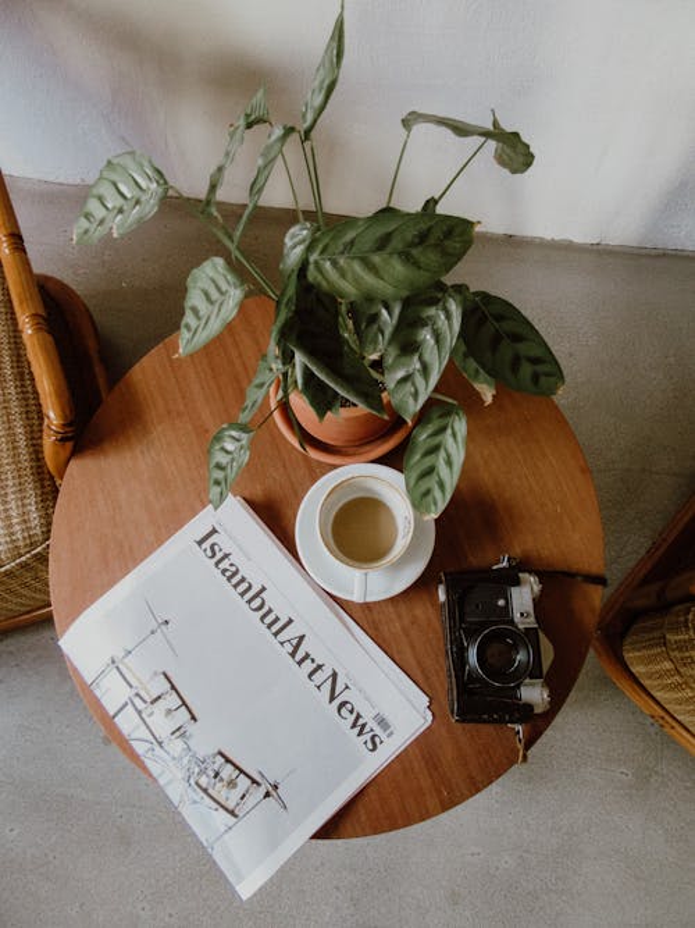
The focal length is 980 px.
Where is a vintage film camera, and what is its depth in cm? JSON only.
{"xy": [494, 644], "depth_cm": 88.0}
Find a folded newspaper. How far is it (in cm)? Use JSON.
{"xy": [243, 689], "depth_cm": 92.2}
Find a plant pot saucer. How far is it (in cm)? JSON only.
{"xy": [335, 450], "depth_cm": 94.1}
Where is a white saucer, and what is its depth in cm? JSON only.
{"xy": [345, 575], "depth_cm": 92.5}
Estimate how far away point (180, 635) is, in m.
0.936
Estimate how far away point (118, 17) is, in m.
1.087
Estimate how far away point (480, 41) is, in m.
1.048
